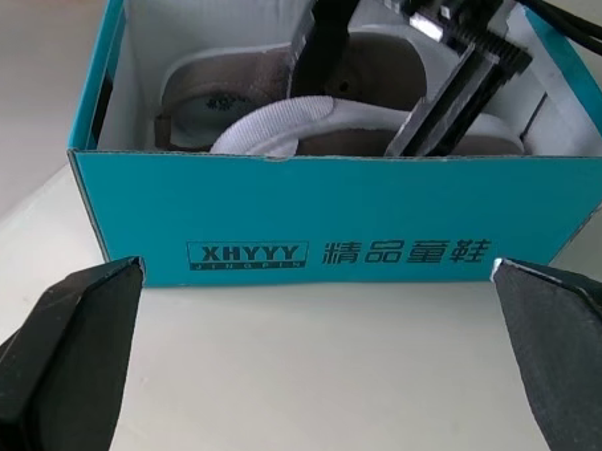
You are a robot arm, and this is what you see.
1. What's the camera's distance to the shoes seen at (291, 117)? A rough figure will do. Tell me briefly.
Maybe 227 mm.
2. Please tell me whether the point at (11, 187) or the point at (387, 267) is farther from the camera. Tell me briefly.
The point at (11, 187) is deeper.
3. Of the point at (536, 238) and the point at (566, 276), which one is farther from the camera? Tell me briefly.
The point at (536, 238) is further away.
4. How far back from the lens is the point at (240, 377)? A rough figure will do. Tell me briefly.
I'd say 220 mm.
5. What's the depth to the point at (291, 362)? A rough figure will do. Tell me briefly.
Estimated at 224 mm.
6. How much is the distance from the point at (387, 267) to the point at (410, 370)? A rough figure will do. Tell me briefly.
It comes to 47 mm.
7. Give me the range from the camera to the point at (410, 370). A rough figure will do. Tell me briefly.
It's 224 mm away.
